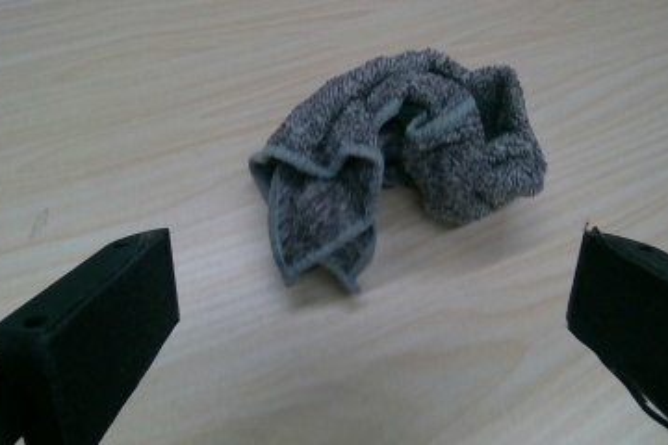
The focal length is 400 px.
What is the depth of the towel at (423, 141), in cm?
17.9
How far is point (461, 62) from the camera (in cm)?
27.6
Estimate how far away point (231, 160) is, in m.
0.223
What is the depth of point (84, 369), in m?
0.061
